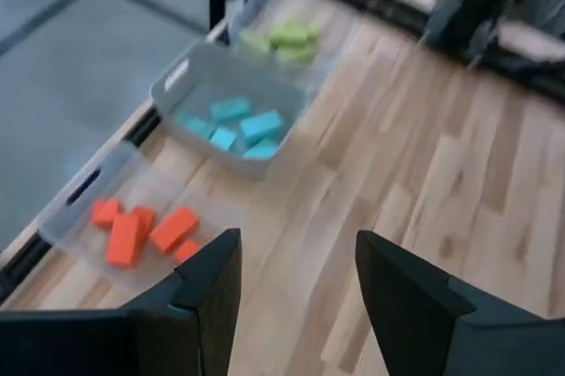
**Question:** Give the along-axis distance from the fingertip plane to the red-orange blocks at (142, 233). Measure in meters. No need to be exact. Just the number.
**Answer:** 0.30

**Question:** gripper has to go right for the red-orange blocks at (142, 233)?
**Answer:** no

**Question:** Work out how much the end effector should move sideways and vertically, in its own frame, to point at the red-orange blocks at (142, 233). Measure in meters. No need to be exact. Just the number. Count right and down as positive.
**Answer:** (-0.18, 0.15)

